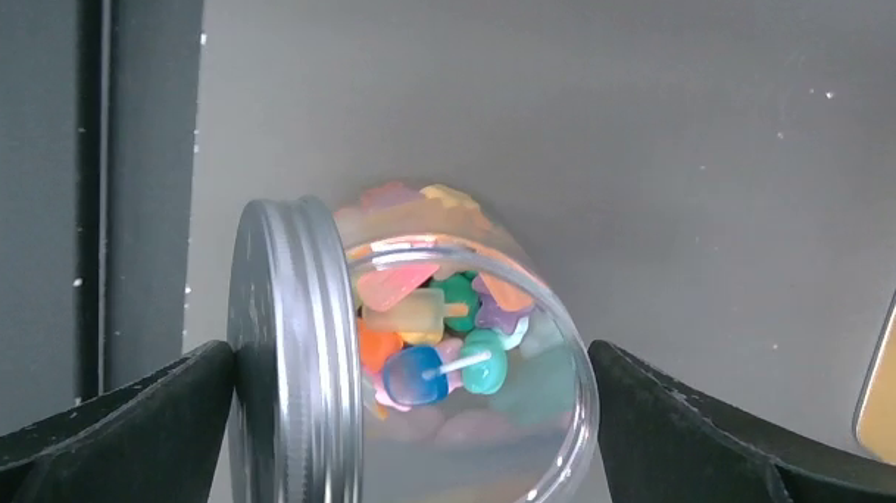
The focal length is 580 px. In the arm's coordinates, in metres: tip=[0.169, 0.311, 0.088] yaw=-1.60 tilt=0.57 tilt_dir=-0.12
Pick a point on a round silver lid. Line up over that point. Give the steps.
Round silver lid: at (296, 428)
Going straight down, the gripper lands at: (405, 305)
Error right in the image ≈ -0.021 m
Error up in the image ≈ 0.008 m (measured in the arm's xy plane; from this camera angle, the point appears below the landing spot)
Image right, in the arm's axes = (cos(yaw), sin(yaw)) = (cos(-1.60), sin(-1.60)) = (-0.029, -1.000)
Image up, in the arm's axes = (-sin(yaw), cos(yaw)) = (1.000, -0.029)
Move = error right · image right + error up · image up = -0.021 · (-0.029, -1.000) + 0.008 · (1.000, -0.029) = (0.009, 0.021) m
New position = tip + move = (0.169, 0.311) + (0.009, 0.021) = (0.178, 0.332) m
Length of the move = √(0.009² + 0.021²) = 0.023 m
Lined up before the move (within 0.02 m)? 0.023 ≥ 0.02, so no
